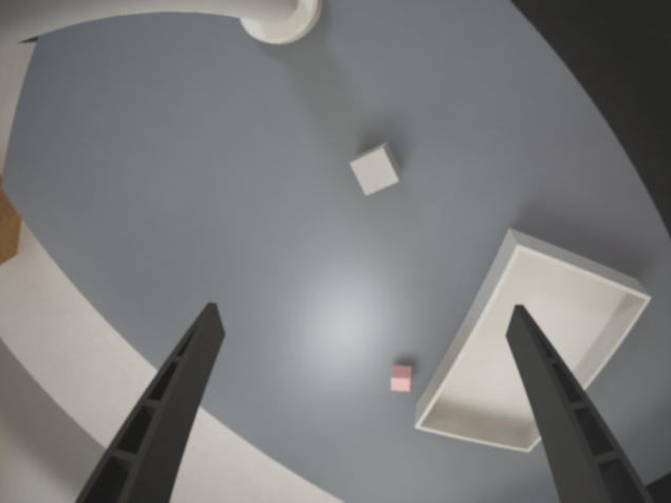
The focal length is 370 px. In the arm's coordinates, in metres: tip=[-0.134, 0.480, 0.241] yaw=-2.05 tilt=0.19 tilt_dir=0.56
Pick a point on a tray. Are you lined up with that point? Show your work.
Tray: pixel (563, 315)
Where the gripper would land: (411, 158)
Gap right in the picture ≈ 0.212 m
Gap up in the picture ≈ -0.184 m
Picture right, in the arm's axes = (cos(yaw), sin(yaw)) = (cos(-2.05), sin(-2.05)) = (-0.461, -0.887)
Picture up, in the arm's axes = (-sin(yaw), cos(yaw)) = (0.887, -0.461)
Move = gap right × picture right + gap up × picture up = 0.212 × (-0.461, -0.887) + (-0.184) × (0.887, -0.461) = (-0.261, -0.103) m
Target = tip + move = (-0.134, 0.480) + (-0.261, -0.103) = (-0.395, 0.377) m
Length of the move = √((-0.261)² + (-0.103)²) = 0.281 m
Lined up (within 0.02 m)? 0.281 ≥ 0.02, so no
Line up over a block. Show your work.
Block: pixel (376, 169)
Where the gripper would land: (411, 158)
Gap right in the picture ≈ -0.032 m
Gap up in the picture ≈ -0.005 m
Picture right, in the arm's axes = (cos(yaw), sin(yaw)) = (cos(-2.05), sin(-2.05)) = (-0.461, -0.887)
Picture up, in the arm's axes = (-sin(yaw), cos(yaw)) = (0.887, -0.461)
Move = gap right × picture right + gap up × picture up = -0.032 × (-0.461, -0.887) + (-0.005) × (0.887, -0.461) = (0.010, 0.031) m
Target = tip + move = (-0.134, 0.480) + (0.010, 0.031) = (-0.124, 0.511) m
Length of the move = √(0.010² + 0.031²) = 0.033 m
Lined up to begin with (within 0.02 m)? 0.033 ≥ 0.02, so no
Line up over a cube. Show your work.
Cube: pixel (401, 377)
Where the gripper would land: (411, 158)
Gap right in the picture ≈ 0.004 m
Gap up in the picture ≈ -0.288 m
Picture right, in the arm's axes = (cos(yaw), sin(yaw)) = (cos(-2.05), sin(-2.05)) = (-0.461, -0.887)
Picture up, in the arm's axes = (-sin(yaw), cos(yaw)) = (0.887, -0.461)
Move = gap right × picture right + gap up × picture up = 0.004 × (-0.461, -0.887) + (-0.288) × (0.887, -0.461) = (-0.257, 0.129) m
Target = tip + move = (-0.134, 0.480) + (-0.257, 0.129) = (-0.391, 0.609) m
Length of the move = √((-0.257)² + 0.129²) = 0.288 m
Lined up to begin with (within 0.02 m)? 0.288 ≥ 0.02, so no
